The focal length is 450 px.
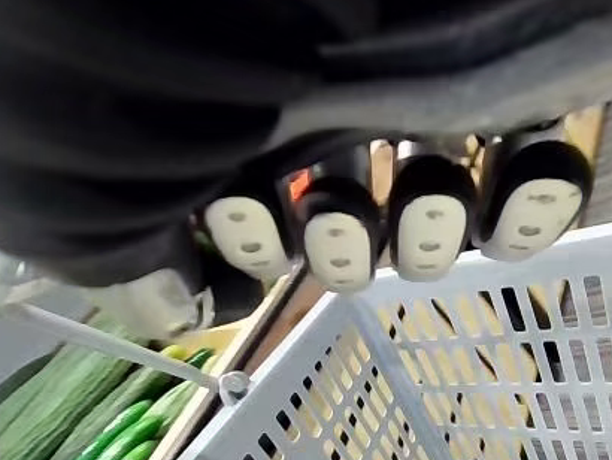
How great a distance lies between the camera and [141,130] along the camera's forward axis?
58mm

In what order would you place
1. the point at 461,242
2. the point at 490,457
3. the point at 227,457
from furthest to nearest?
the point at 490,457
the point at 227,457
the point at 461,242

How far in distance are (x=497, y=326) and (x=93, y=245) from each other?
0.252 meters

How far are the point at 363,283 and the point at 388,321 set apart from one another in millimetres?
226

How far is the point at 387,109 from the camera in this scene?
0.227 feet

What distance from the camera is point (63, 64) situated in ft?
0.173

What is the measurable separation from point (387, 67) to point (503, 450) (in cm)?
31.7

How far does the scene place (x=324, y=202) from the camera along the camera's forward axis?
0.261ft

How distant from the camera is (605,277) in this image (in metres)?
0.225

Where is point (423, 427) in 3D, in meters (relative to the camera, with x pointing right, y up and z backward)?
(0.089, -0.150, -0.320)

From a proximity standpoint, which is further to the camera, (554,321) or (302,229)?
(554,321)

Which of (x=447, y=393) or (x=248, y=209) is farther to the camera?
(x=447, y=393)

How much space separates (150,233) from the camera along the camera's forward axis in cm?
7.2

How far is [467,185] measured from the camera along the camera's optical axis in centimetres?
8.5

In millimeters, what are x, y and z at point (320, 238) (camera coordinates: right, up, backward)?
(3, -2, -83)

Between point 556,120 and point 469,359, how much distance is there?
239mm

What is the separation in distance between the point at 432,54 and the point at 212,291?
6.0cm

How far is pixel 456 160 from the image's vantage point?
8.8 cm

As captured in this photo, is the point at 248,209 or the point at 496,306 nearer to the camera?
the point at 248,209

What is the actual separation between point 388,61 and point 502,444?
314 mm

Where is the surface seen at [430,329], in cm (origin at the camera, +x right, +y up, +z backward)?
(8.3, -6.6, -28.8)

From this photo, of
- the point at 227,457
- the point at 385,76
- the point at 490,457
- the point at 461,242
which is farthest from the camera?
the point at 490,457

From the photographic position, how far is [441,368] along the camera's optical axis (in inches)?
11.66
